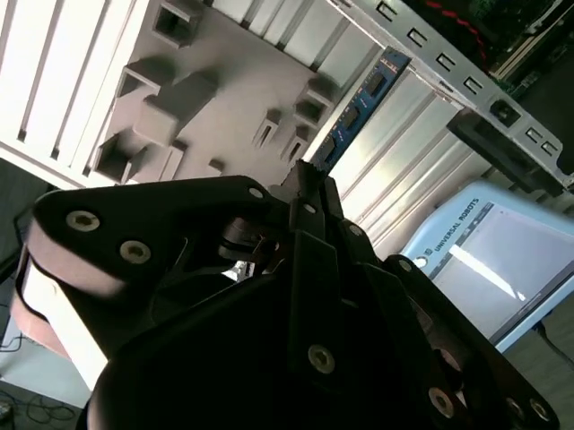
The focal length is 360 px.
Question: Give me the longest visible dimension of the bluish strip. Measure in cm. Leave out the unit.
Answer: 5.8

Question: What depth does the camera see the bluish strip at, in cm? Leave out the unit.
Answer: 15.5

